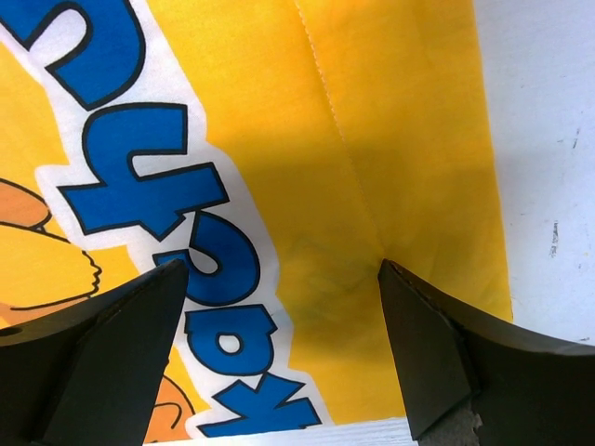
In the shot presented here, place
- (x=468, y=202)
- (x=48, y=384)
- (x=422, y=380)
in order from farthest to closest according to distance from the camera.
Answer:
(x=468, y=202), (x=422, y=380), (x=48, y=384)

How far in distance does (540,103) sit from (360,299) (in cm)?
9.6

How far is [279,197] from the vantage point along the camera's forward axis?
0.137m

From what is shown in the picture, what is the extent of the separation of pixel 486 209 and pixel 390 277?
0.043 m

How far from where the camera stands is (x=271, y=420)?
201mm

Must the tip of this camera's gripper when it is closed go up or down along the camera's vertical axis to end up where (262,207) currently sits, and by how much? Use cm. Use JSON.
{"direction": "up", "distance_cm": 2.5}

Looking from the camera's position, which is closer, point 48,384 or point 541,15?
point 48,384

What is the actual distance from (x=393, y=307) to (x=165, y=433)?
0.172 m

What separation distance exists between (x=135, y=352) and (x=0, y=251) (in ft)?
0.350

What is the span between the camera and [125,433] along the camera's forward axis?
0.325 ft

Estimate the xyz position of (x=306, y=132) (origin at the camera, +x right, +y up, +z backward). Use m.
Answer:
(0.003, 0.033, -0.124)

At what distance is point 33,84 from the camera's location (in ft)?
0.404

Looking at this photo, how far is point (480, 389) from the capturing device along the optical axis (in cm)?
7.0

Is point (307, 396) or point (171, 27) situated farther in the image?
point (307, 396)

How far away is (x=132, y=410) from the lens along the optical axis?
103 mm

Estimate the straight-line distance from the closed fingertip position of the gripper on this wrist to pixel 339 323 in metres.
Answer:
0.039

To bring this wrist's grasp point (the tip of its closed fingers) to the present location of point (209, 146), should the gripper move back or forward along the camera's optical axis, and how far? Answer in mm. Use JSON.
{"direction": "back", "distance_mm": 20}

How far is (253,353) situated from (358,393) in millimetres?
58

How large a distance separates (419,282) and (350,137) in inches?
2.09

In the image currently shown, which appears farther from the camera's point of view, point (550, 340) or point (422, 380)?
point (422, 380)

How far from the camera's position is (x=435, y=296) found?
104 millimetres

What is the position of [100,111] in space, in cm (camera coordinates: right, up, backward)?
(-6.9, 4.1, -12.6)

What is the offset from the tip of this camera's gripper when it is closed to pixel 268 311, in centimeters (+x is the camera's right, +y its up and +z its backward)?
(-0.7, -2.1, -1.4)

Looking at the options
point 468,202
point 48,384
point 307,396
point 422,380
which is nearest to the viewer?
point 48,384

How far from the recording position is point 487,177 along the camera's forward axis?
126mm

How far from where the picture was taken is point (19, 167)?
13.9 cm

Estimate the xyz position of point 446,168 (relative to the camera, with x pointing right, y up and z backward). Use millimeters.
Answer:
(52, 21, -126)
